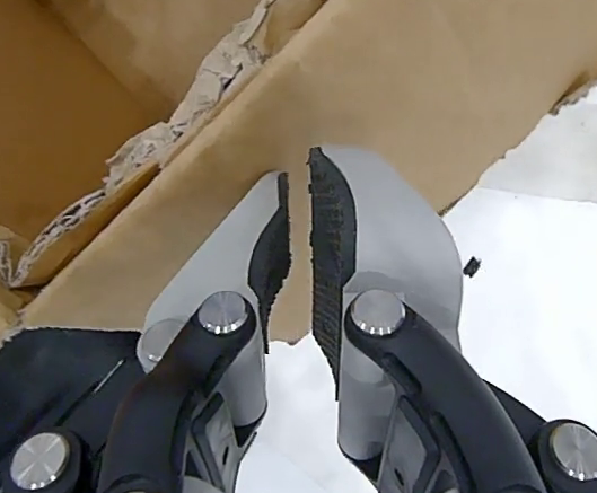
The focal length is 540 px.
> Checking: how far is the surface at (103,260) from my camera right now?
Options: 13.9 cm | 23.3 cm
13.9 cm
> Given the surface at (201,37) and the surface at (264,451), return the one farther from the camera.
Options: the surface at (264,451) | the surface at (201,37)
the surface at (264,451)
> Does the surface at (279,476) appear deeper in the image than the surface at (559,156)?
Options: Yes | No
Yes
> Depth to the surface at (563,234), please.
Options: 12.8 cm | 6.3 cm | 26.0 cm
26.0 cm
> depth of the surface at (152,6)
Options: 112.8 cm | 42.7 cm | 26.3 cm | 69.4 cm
26.3 cm
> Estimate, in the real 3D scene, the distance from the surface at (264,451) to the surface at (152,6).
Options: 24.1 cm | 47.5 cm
24.1 cm
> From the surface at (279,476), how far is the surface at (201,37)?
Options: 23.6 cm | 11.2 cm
23.6 cm
